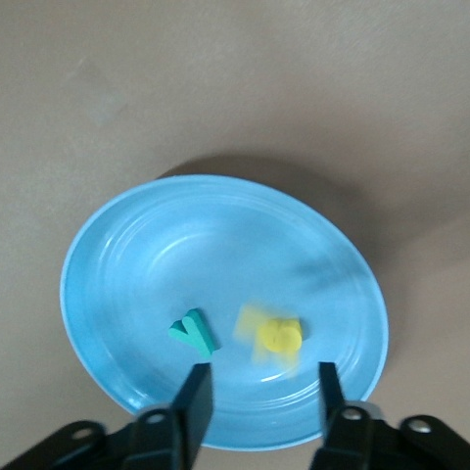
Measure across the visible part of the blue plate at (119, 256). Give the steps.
Actual size ≈ 19.2 cm
Edges: (72, 242), (377, 380)
Apparent size = √((377 - 72)² + (380 - 242)²) = 335 px
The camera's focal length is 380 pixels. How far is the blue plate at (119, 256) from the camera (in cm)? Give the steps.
Depth = focal length × actual size / apparent size = 380 × 19.2 / 335 = 21.8 cm
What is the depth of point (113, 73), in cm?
19.3
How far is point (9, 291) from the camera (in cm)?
25.9
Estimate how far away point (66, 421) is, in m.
0.309
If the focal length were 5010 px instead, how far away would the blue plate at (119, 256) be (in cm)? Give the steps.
Depth = focal length × actual size / apparent size = 5010 × 19.2 / 335 = 287.1 cm
